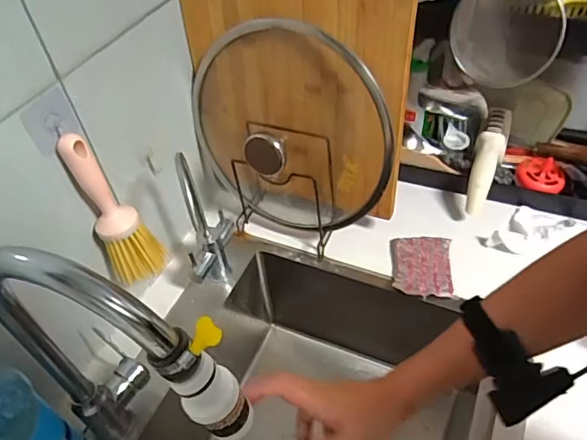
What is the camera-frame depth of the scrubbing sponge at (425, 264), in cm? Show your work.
Edge pixels: (391, 267), (451, 267)
True span across the line of sight ≈ 8.8 cm
Span in the image = 451 - 391 = 60 px
Focal length ≈ 490 px
Distance from the camera = focal length * true span / span in the image = 490 * 8.8 / 60 = 71.9 cm
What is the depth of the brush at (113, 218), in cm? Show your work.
Edge pixels: (74, 133), (143, 283)
True span across the line of sight ≈ 19.5 cm
Span in the image = sqrt((143 - 74)^2 + (283 - 133)^2) = 165 px
Distance from the camera = focal length * true span / span in the image = 490 * 19.5 / 165 = 57.9 cm
